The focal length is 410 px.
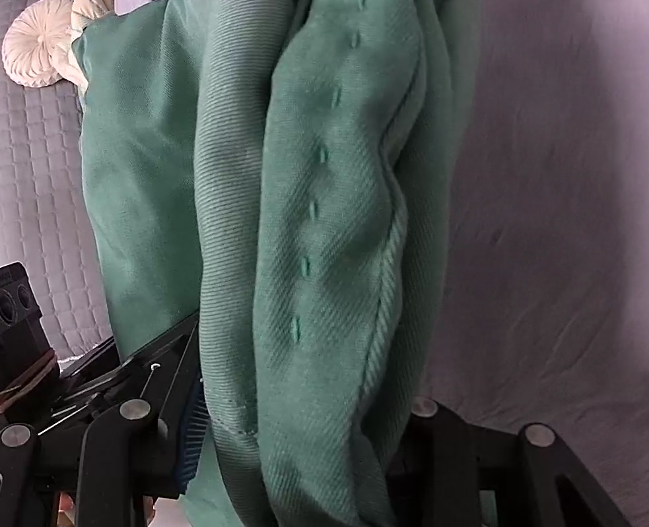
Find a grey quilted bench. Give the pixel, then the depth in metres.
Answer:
[28, 150], 0.934 metres

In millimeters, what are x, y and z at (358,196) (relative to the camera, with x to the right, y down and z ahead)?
(5, -10, 63)

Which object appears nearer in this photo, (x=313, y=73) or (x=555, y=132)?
(x=313, y=73)

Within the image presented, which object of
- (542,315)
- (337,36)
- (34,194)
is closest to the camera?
(337,36)

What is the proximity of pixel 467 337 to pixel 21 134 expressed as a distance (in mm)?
1284

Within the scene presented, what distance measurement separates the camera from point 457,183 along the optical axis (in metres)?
0.148

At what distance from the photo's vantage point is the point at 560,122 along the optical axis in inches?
4.14

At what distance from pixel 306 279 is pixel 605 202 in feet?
0.321

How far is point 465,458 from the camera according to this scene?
69mm

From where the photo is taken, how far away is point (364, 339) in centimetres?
6.4

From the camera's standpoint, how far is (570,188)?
0.361 ft

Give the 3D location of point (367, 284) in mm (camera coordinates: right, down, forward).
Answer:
(7, 3, 65)

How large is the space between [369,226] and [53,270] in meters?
1.227

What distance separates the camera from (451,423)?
0.081 metres

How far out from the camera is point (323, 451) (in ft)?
0.210

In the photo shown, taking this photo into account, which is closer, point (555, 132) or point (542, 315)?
point (555, 132)

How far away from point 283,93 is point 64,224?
1202 millimetres

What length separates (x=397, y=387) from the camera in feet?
0.239
